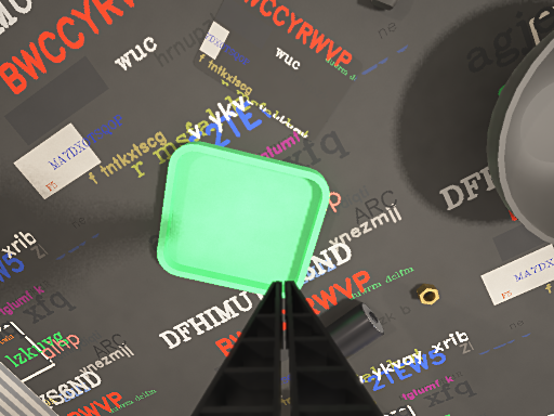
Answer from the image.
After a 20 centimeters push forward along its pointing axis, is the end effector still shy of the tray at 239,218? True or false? False.
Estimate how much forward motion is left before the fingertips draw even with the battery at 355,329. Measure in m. 0.07 meters in the pointing direction.
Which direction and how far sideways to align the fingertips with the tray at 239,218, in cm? 3 centimeters to the left.
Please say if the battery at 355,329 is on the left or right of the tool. I'd say right.
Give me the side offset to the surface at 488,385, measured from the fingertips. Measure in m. Around 0.17 meters to the right.
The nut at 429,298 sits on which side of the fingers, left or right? Looks like right.
